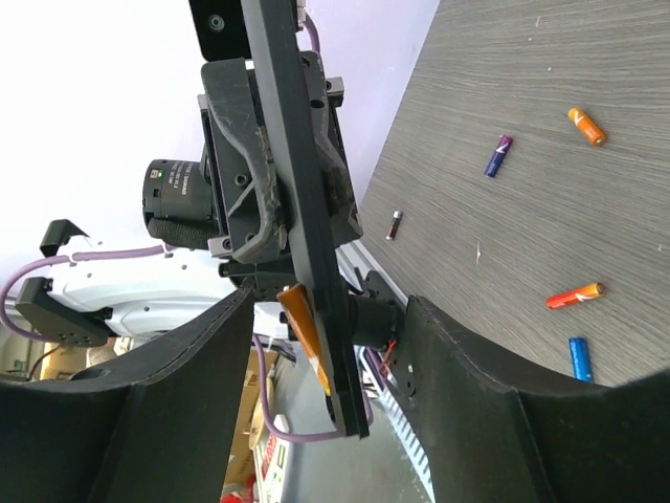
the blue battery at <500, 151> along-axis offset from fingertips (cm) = 25.8
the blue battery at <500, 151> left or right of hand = right
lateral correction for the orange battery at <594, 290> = right
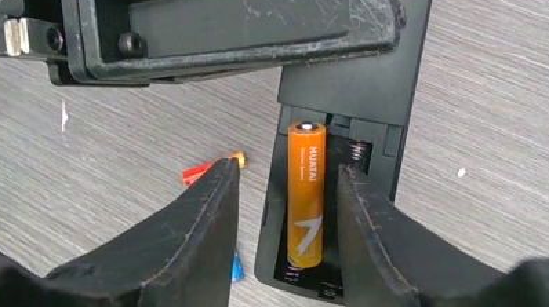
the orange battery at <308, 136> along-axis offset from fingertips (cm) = 0.6
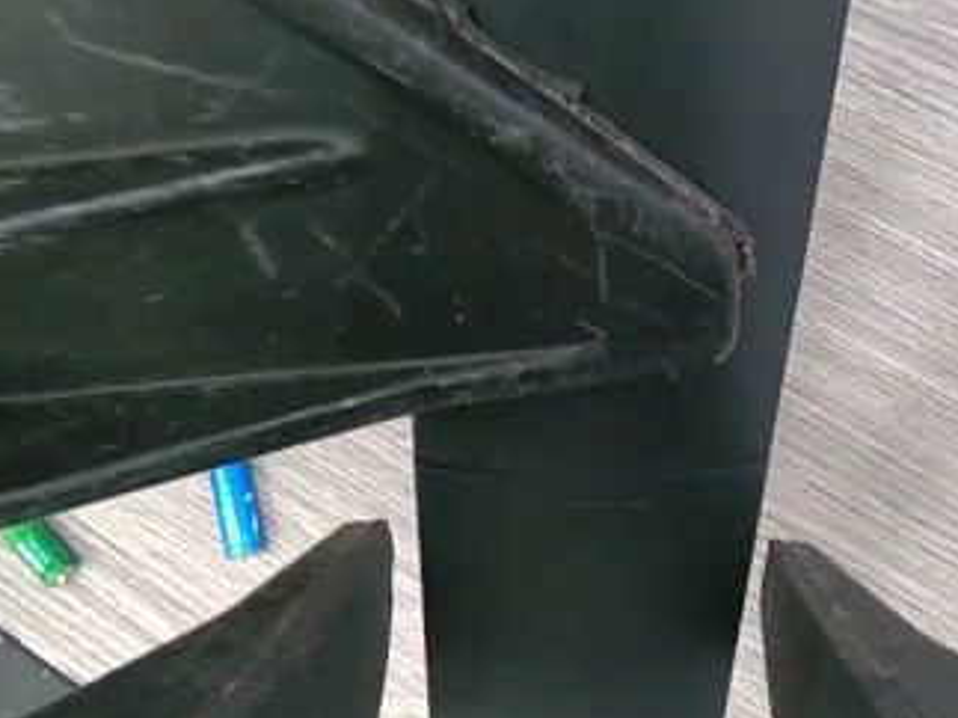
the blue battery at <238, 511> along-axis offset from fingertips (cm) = 10.4
